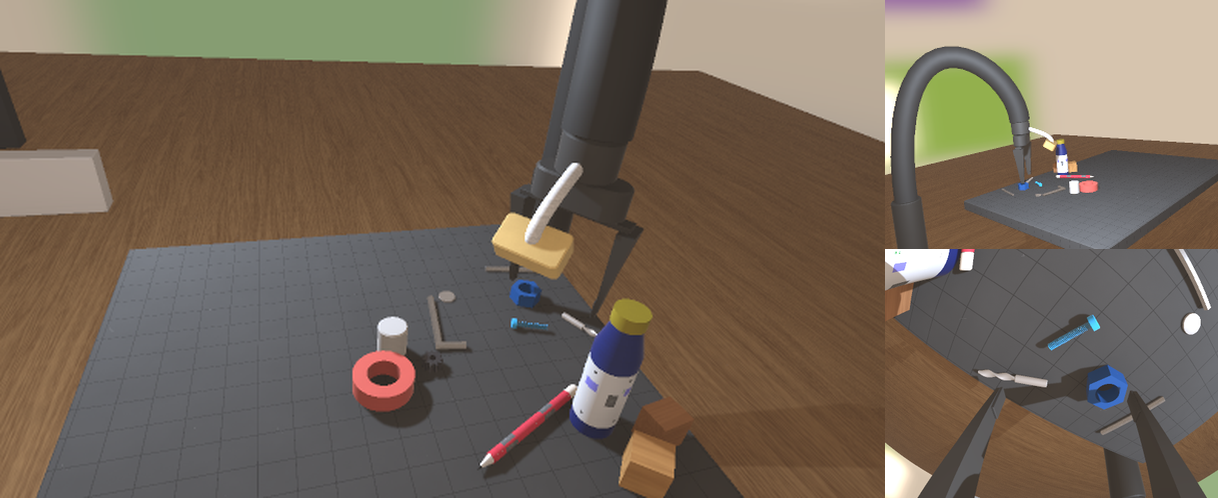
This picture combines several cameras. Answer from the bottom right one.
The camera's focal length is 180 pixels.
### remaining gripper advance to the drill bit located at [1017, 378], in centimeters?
1.8 centimeters

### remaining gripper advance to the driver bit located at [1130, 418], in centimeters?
1.9 centimeters

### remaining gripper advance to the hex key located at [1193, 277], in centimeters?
2.0 centimeters

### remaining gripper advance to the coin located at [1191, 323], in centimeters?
2.3 centimeters

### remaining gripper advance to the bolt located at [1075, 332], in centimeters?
1.8 centimeters

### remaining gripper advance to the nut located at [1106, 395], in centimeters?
1.7 centimeters

